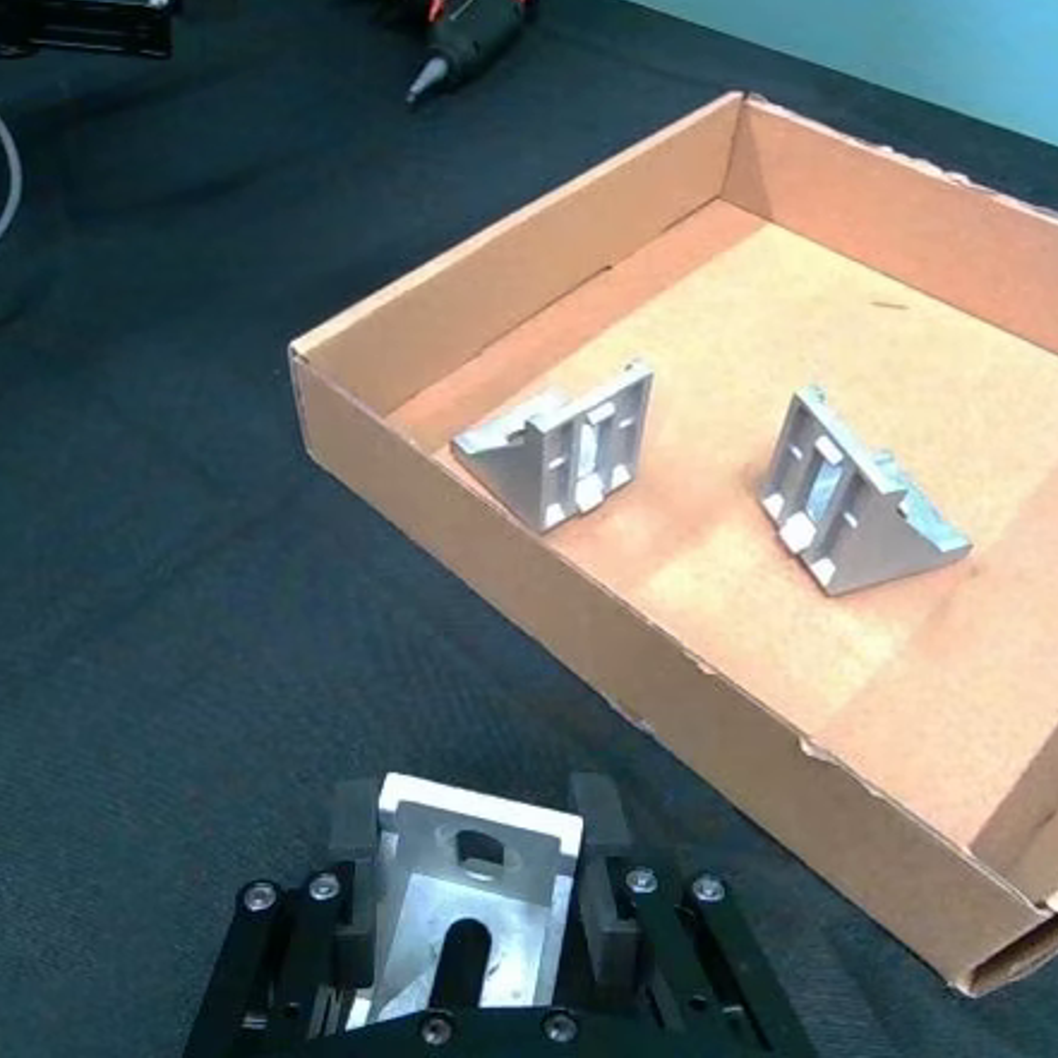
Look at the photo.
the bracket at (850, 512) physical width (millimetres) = 45
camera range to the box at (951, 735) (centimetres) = 21.0
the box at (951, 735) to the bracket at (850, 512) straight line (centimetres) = 5.4
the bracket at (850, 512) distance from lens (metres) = 0.215
